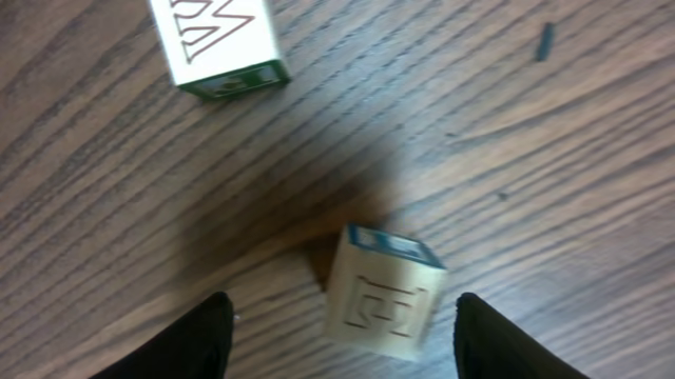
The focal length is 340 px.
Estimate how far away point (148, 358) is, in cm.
6.1
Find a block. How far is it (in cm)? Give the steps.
Pixel: (216, 32)
Edges: (165, 54), (273, 28)
Size in pixels = √((273 − 165)² + (54 − 28)²) = 111 px
Physical size ≈ 2.9 cm
Distance from the camera = focal length × physical size ÷ size in pixels = 340 × 2.9 ÷ 111 = 8.9 cm
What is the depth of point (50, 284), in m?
0.129
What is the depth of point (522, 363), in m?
0.061
